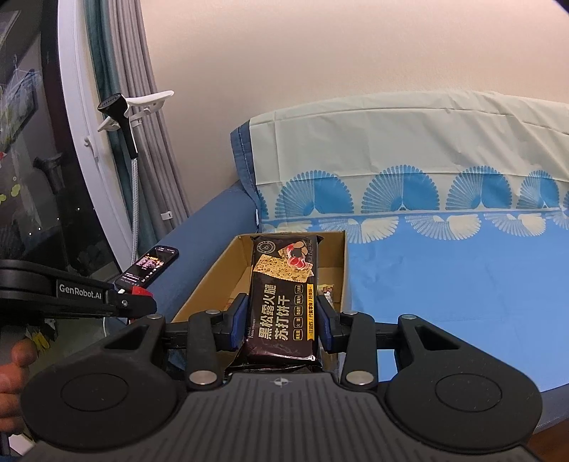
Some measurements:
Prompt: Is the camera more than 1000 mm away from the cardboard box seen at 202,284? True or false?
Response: false

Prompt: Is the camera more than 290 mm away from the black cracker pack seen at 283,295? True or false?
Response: false

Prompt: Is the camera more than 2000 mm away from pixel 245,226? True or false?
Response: false

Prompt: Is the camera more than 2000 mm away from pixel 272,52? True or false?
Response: false

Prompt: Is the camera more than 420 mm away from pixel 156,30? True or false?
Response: true

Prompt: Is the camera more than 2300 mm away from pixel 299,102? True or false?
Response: false

